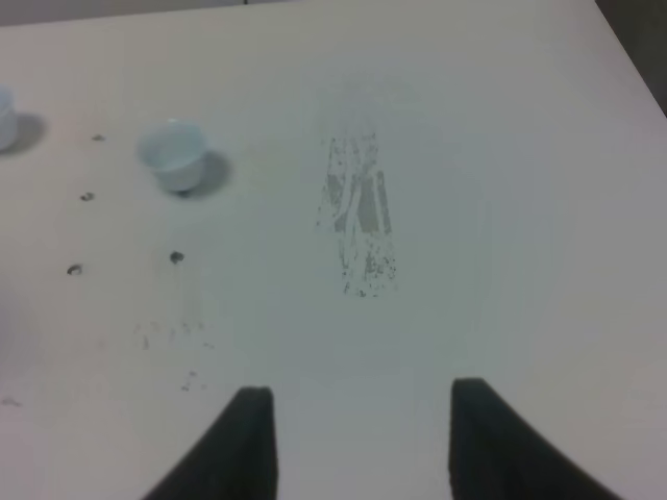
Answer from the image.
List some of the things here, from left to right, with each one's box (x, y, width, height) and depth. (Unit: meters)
white cup: [0, 85, 18, 65]; 0.550 m
white cup: [138, 120, 68, 72]; 0.511 m

